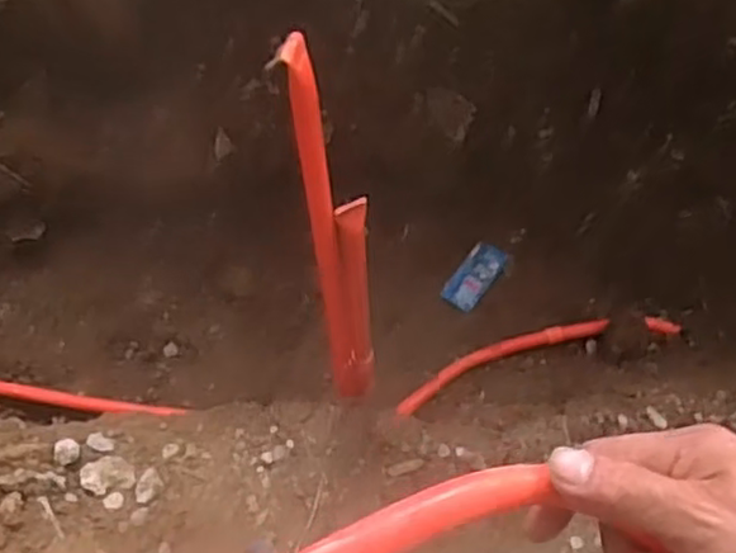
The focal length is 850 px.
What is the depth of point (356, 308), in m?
0.826
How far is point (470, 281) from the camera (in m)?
1.286
